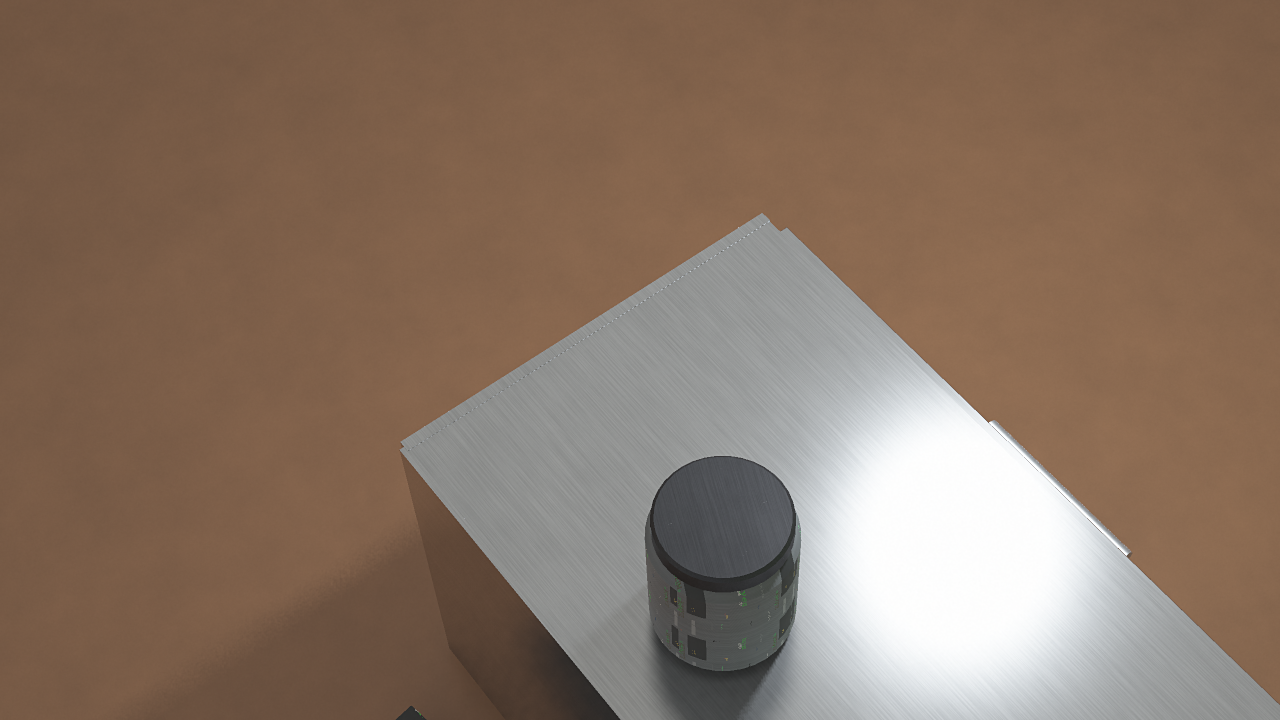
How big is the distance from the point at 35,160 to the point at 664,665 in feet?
2.913

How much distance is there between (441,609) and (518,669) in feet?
0.434

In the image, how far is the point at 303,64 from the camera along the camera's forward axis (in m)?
1.826

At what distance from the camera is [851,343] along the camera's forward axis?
1.293 metres

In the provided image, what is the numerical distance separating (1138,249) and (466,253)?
56.4 cm

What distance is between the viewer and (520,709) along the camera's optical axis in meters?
1.388

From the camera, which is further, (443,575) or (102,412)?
(102,412)

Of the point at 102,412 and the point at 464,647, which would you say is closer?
the point at 464,647

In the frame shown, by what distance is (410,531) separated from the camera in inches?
60.97

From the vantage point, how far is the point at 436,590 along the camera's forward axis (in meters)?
1.410

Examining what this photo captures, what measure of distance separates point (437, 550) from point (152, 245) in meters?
0.526

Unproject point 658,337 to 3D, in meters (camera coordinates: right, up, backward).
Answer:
(0.012, 0.015, -1.300)

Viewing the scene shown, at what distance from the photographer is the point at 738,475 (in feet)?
3.650

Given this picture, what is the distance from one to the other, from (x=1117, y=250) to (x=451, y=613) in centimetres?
65.4

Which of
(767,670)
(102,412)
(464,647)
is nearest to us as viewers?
(767,670)

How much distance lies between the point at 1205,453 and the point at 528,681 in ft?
1.931

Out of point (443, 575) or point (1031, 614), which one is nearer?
point (1031, 614)

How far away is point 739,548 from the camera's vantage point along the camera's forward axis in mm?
1087

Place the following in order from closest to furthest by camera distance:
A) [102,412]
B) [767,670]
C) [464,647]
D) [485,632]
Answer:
1. [767,670]
2. [485,632]
3. [464,647]
4. [102,412]

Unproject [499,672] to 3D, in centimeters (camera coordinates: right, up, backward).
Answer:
(-9.7, -21.5, -137.9)

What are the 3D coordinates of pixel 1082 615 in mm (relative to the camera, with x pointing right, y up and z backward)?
(260, -150, -1179)

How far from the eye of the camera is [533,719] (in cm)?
136.9

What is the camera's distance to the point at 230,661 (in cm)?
149.1
